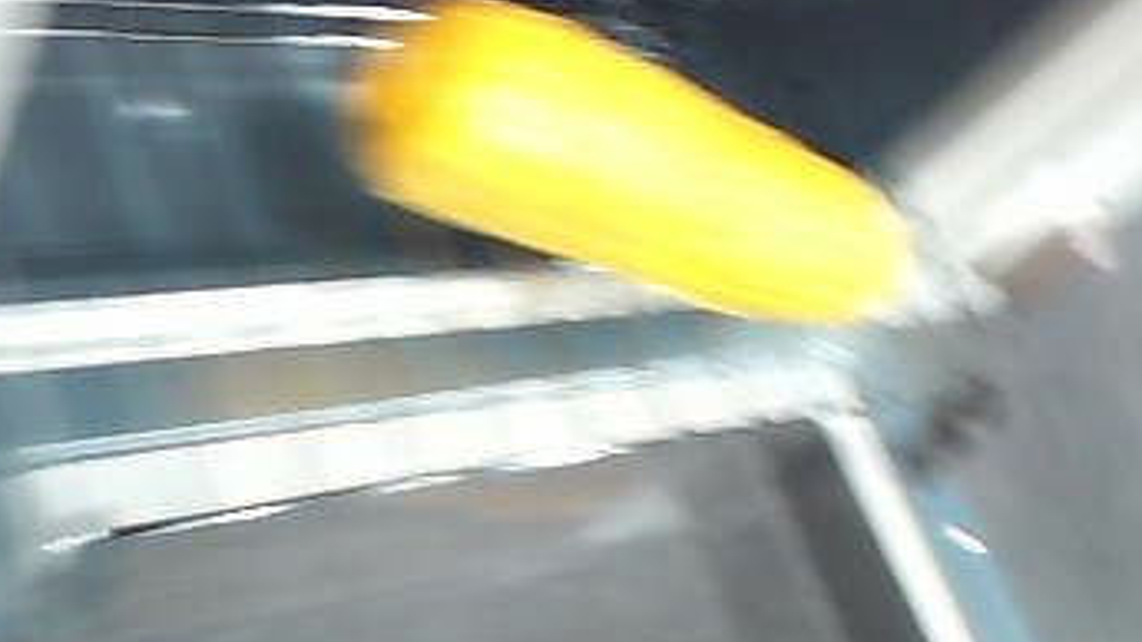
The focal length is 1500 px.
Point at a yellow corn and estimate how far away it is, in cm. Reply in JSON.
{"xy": [511, 124], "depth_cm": 28.3}
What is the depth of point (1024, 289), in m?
0.434
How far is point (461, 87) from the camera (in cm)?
27.8
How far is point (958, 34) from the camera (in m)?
0.376
